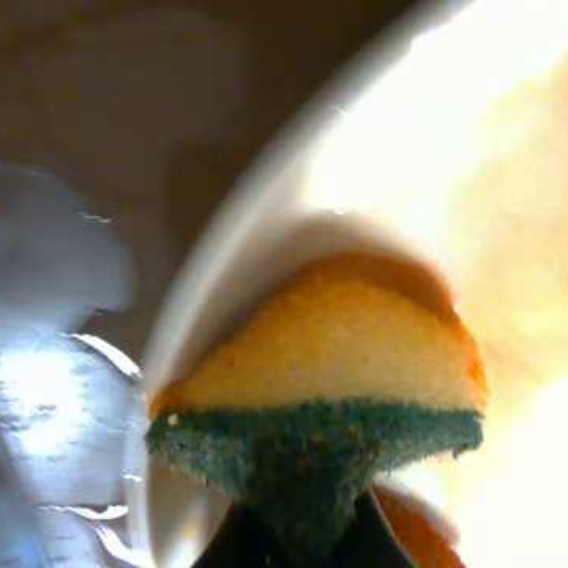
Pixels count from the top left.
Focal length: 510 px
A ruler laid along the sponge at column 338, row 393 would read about 1.7 inches.
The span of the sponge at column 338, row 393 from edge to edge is 1.1 inches.
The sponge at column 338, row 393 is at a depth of 2.8 inches.
